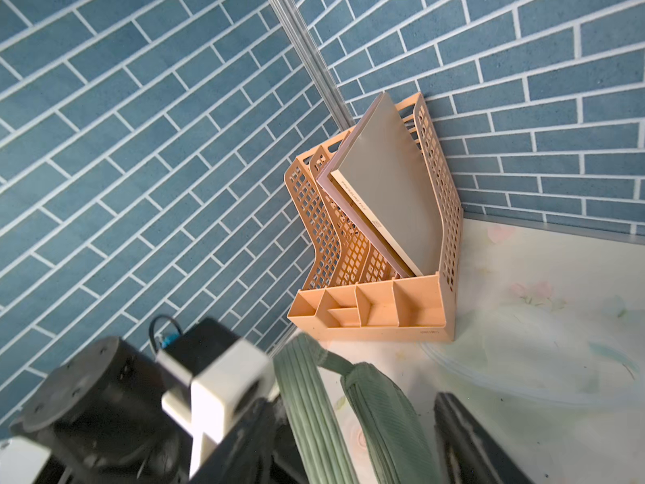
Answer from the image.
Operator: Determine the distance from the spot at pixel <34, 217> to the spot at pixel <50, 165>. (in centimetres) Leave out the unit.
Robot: 8.3
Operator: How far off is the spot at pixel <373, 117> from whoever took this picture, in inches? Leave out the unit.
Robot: 17.9
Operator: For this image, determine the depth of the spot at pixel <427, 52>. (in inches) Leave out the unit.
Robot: 17.6
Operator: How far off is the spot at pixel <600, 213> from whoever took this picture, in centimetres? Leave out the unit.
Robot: 40.5
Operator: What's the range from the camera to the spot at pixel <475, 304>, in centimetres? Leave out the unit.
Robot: 45.3
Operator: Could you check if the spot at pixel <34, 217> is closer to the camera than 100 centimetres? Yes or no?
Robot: yes
